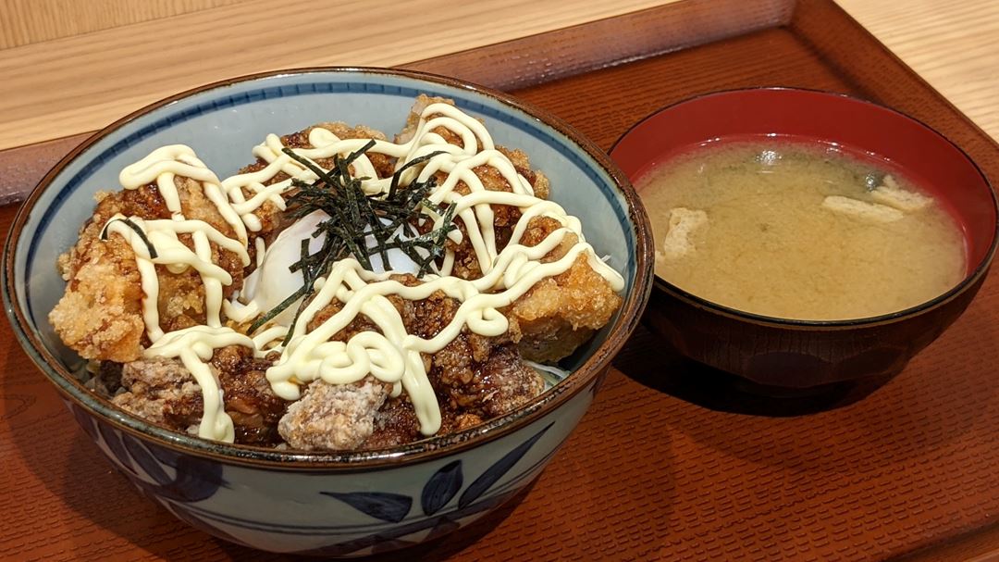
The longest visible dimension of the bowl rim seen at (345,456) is 6 inches.
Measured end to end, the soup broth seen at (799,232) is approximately 4 inches.
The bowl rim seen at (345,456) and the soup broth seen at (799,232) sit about 8 inches from each other.
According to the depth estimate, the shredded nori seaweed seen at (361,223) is 14 inches from the camera.
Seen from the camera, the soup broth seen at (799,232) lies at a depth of 16 inches.
